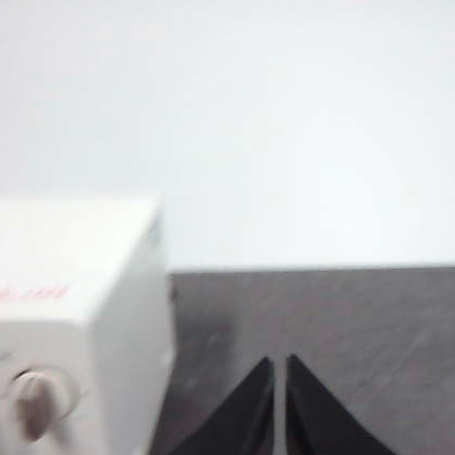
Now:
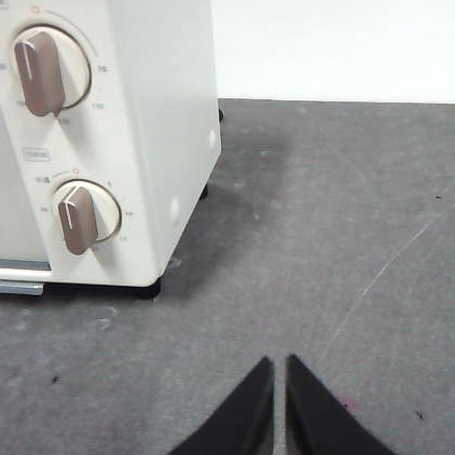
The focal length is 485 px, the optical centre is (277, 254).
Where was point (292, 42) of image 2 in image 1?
[232, 227]
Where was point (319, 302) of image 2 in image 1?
out of view
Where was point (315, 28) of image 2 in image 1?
[250, 216]
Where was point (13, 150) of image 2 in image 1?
[5, 448]
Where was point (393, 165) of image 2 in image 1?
[324, 347]
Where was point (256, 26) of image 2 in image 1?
[199, 216]
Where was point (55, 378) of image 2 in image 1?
out of view
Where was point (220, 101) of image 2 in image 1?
[170, 277]
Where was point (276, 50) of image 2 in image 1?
[218, 233]
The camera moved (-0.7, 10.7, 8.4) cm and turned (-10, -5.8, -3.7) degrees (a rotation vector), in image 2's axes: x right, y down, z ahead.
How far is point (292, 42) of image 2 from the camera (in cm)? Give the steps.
Same point in image 1: (232, 227)
Lens distortion: small
With the camera's turn undone = (232, 227) rotated by (10, 5.8, 3.7) degrees = (285, 139)
Shift in y = 139 - 42 = 97 px
Pixels from centre = 139 - 254 = -115 px
Depth = (focal length * move down - pixels from centre * move ahead) / shift = (485 * 10.7 - (-115) * 8.4) / 97 = (5189.5 - (-966)) / 97 = 6155.5 / 97 = 63.5 cm
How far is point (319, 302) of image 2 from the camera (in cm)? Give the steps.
Same point in image 1: out of view, so can't triangulate
Depth by eye: about 32.1 cm
